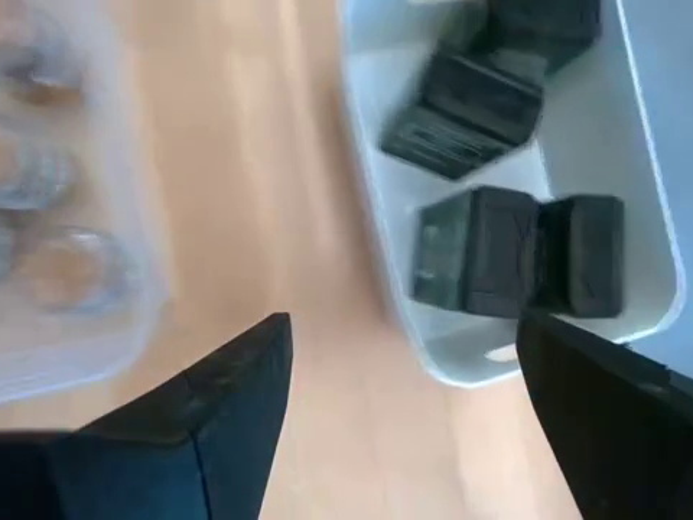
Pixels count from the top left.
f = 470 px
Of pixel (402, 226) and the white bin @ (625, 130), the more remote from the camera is pixel (402, 226).
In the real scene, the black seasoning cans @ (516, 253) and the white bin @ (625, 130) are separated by 9.0 centimeters, point to point.
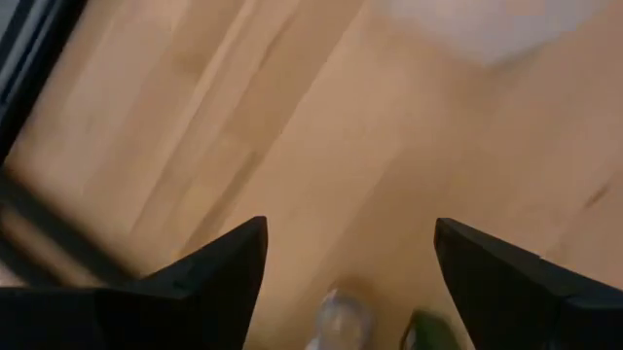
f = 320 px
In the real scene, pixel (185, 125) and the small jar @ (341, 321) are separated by 22.9 centimeters, point to point.
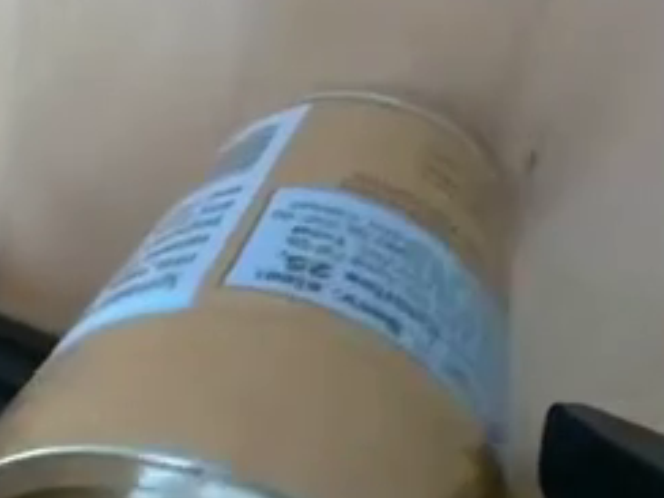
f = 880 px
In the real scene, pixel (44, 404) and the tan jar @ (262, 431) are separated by 2.1 centimeters, point to point.
